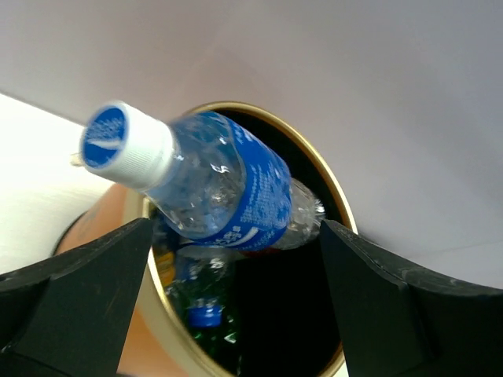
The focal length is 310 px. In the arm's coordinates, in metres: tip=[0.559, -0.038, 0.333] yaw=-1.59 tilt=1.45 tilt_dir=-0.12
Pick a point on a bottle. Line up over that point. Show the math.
Bottle: at (224, 190)
Where the gripper would land: (205, 240)
Gap right in the image ~ -0.001 m
Gap up in the image ~ 0.023 m
Image right, in the arm's axes = (cos(yaw), sin(yaw)) = (cos(-1.59), sin(-1.59)) = (-0.019, -1.000)
Image up, in the arm's axes = (-sin(yaw), cos(yaw)) = (1.000, -0.019)
Move = gap right * image right + gap up * image up = -0.001 * (-0.019, -1.000) + 0.023 * (1.000, -0.019) = (0.023, 0.001) m
New position = tip + move = (0.559, -0.038) + (0.023, 0.001) = (0.582, -0.037) m
Length of the move = sqrt(0.023**2 + 0.001**2) = 0.023 m
Lined up already (within 0.02 m)? 0.023 >= 0.02, so no
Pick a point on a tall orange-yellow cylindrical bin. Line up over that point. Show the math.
Tall orange-yellow cylindrical bin: at (159, 349)
Where the gripper would land: (205, 240)
Gap right in the image ~ -0.001 m
Gap up in the image ~ -0.051 m
Image right, in the arm's axes = (cos(yaw), sin(yaw)) = (cos(-1.59), sin(-1.59)) = (-0.019, -1.000)
Image up, in the arm's axes = (-sin(yaw), cos(yaw)) = (1.000, -0.019)
Move = gap right * image right + gap up * image up = -0.001 * (-0.019, -1.000) + (-0.051) * (1.000, -0.019) = (-0.051, 0.002) m
New position = tip + move = (0.559, -0.038) + (-0.051, 0.002) = (0.508, -0.036) m
Length of the move = sqrt((-0.051)**2 + 0.002**2) = 0.051 m
Lined up already (within 0.02 m)? 0.051 >= 0.02, so no
